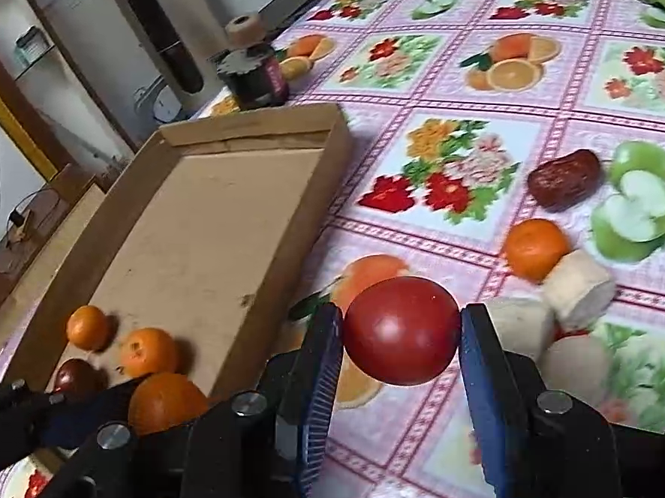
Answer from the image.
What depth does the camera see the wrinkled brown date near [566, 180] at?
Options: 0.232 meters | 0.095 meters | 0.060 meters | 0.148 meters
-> 0.232 meters
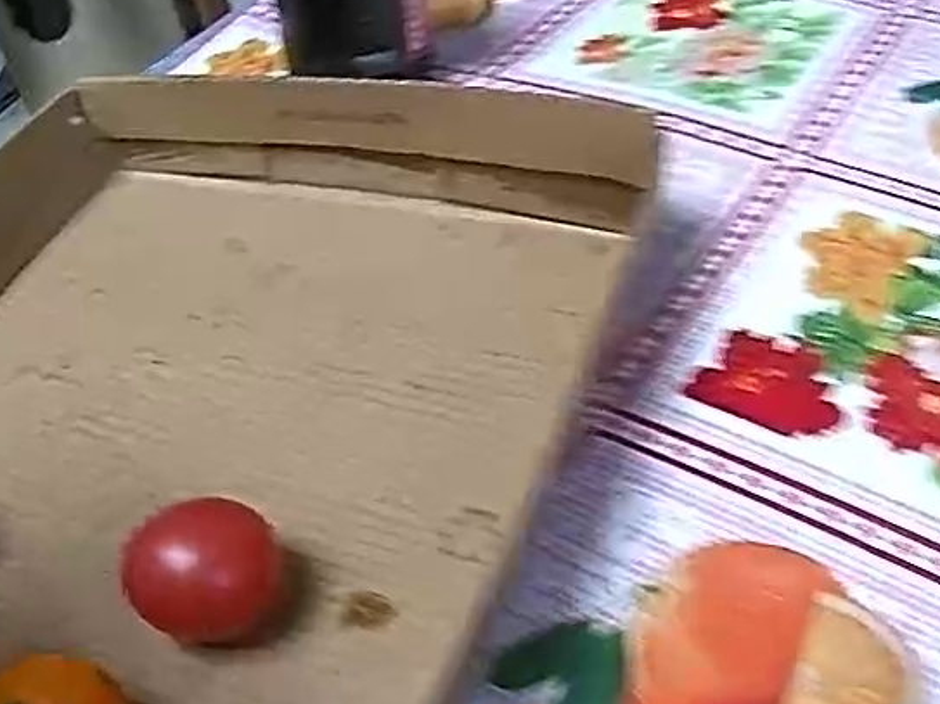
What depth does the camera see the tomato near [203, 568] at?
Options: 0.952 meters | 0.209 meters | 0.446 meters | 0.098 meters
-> 0.209 meters
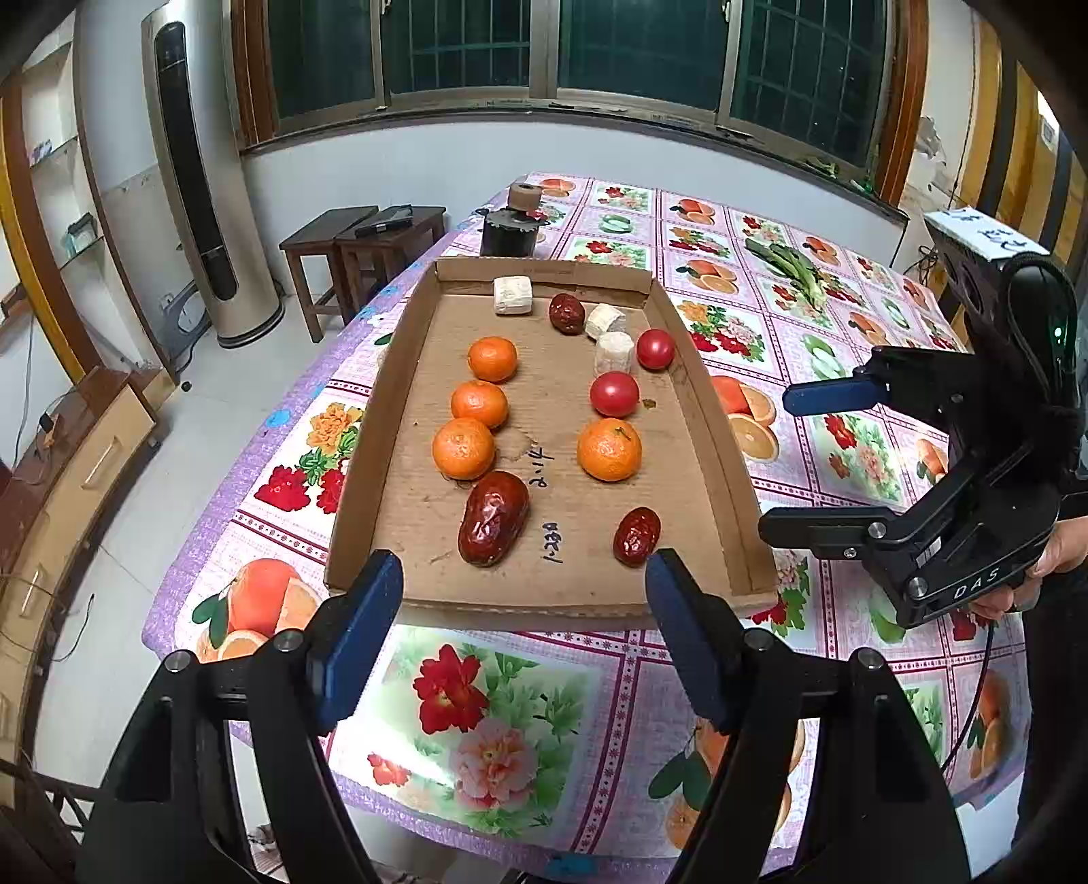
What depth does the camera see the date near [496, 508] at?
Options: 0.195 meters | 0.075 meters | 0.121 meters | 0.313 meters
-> 0.195 meters
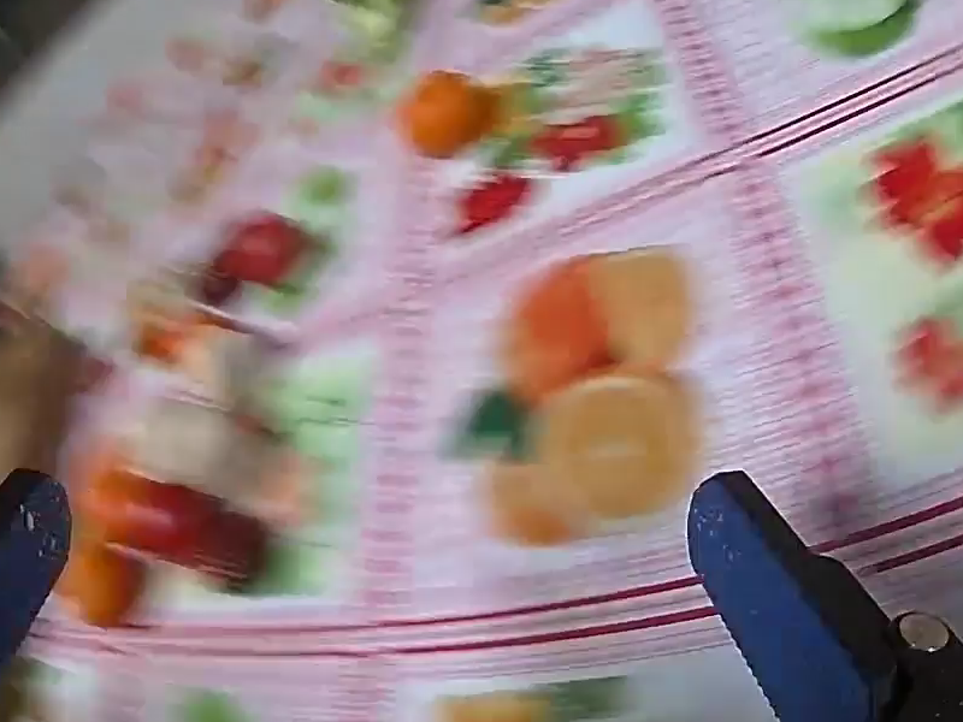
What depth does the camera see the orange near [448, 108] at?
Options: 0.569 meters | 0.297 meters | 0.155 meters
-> 0.297 meters
